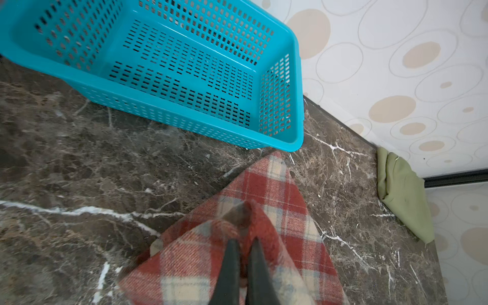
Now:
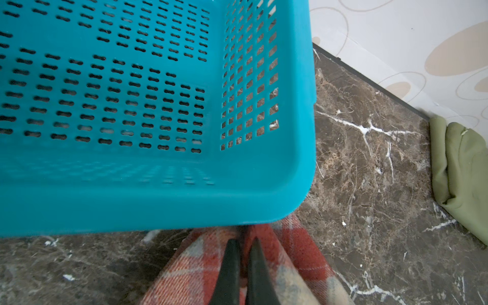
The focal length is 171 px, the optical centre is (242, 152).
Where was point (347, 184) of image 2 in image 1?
[321, 175]
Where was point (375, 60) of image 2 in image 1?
[340, 108]
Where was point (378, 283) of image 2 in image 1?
[339, 235]
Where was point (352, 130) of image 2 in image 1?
[325, 146]
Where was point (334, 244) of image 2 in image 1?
[313, 205]
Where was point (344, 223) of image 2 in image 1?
[319, 196]
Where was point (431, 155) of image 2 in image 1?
[377, 170]
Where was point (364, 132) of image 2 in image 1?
[332, 148]
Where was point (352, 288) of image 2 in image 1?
[323, 232]
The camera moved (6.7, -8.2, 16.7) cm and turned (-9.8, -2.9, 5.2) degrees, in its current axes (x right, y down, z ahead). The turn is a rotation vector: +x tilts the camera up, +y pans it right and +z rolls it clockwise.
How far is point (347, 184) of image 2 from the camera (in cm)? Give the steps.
Same point in image 1: (321, 175)
Lens distortion: small
Corrected for the turn = (321, 175) rotated by (9.8, 2.9, -5.2) degrees = (332, 138)
Disparity in y = 138 - 184 = -46 px
Pixels from centre = 138 - 152 = -14 px
Depth = (focal length * move down - pixels from centre * move ahead) / disparity = (171 * (-8.2) - (-14) * 16.7) / (-46) = (-1402.2 - (-233.8)) / (-46) = -1168.4 / (-46) = 25.4 cm
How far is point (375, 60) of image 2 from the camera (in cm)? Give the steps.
Same point in image 1: (340, 108)
Lens distortion: small, but non-square pixels can throw off triangulation
Estimated depth: about 32.2 cm
